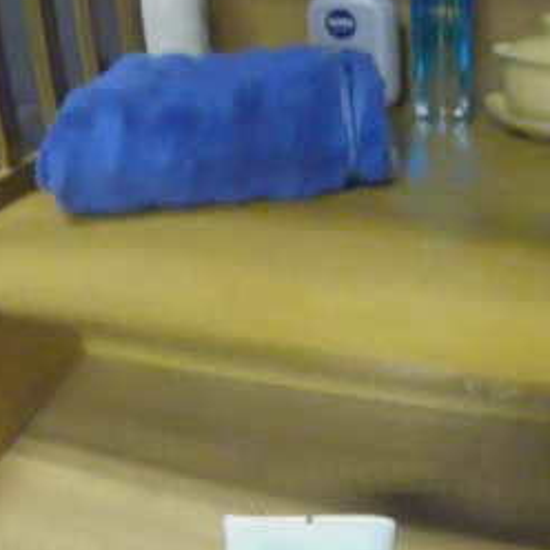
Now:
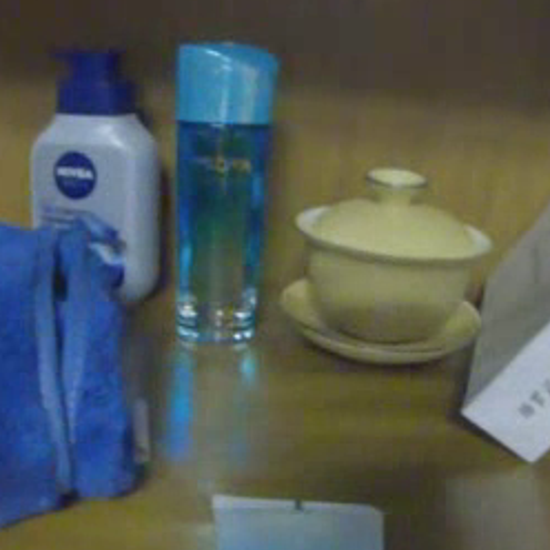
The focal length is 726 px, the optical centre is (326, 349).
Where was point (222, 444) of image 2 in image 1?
[443, 176]
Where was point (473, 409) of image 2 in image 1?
out of view
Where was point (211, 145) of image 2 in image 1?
[433, 1]
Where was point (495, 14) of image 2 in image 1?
out of view
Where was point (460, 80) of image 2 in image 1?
out of view
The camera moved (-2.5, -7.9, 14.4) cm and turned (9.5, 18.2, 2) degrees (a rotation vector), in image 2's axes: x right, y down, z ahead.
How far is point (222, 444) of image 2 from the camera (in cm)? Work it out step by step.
Match in image 1: (443, 176)
Lens distortion: too large to triangulate
Estimated depth ≈ 23.5 cm
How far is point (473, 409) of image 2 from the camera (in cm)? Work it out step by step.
Match in image 1: out of view, so can't triangulate
Estimated depth ≈ 23.8 cm
